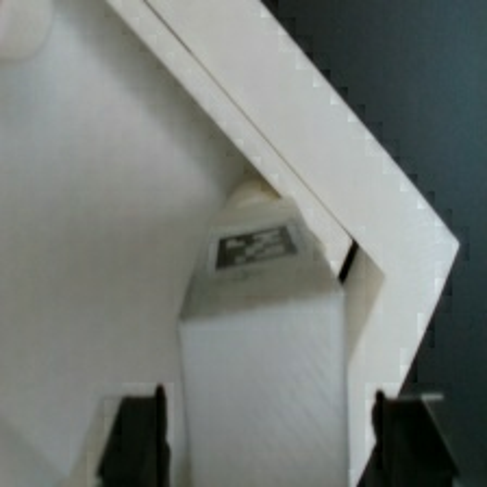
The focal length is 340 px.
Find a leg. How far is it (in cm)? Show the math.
Location: (261, 327)
Edges: (181, 336), (344, 332)
Size in pixels = sqrt((344 - 181)^2 + (336 - 332)^2) = 163 px
Actual size: about 3.2 cm
Depth = focal length * actual size / size in pixels = 340 * 3.2 / 163 = 6.7 cm
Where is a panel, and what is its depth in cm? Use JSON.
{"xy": [109, 218], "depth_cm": 15.0}
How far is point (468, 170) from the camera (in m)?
0.149
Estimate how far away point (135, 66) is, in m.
0.142
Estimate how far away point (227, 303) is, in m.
0.063
